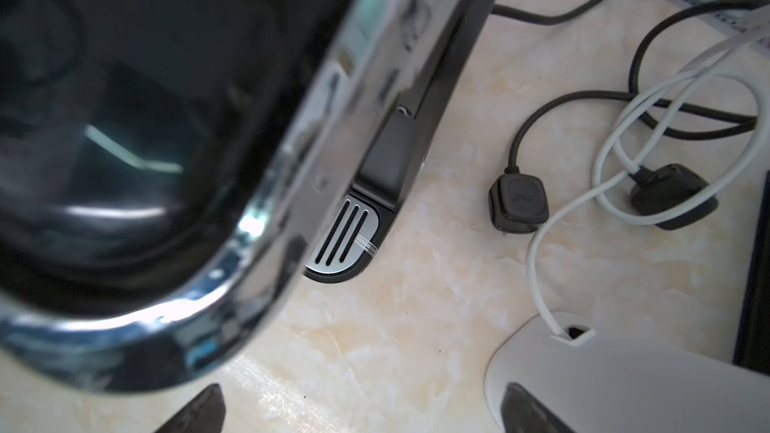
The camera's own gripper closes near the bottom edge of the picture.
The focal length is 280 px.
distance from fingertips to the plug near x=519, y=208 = 20.3 centimetres
